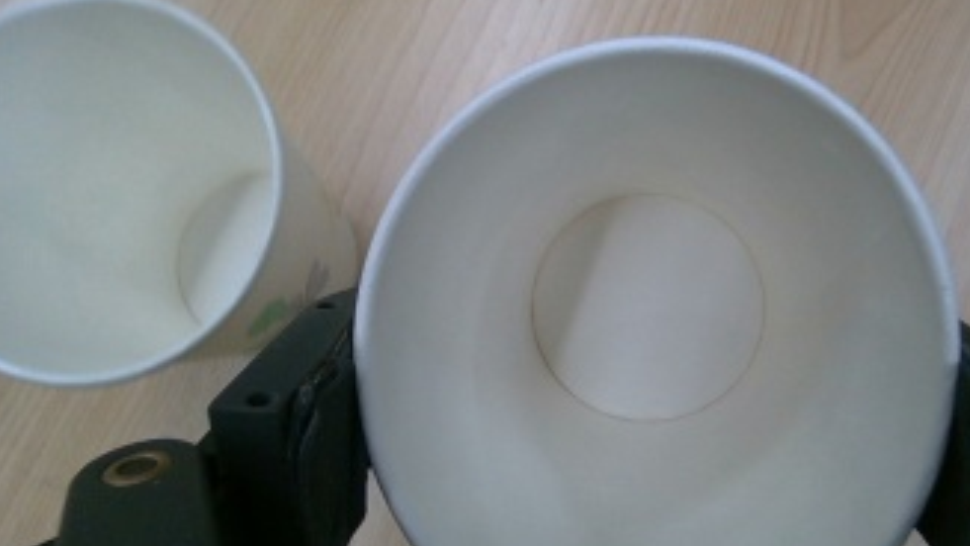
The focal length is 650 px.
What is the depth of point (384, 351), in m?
0.084
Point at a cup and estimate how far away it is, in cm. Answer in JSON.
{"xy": [654, 348], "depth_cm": 13.9}
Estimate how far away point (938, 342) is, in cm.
7.9
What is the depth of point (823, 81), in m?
0.197
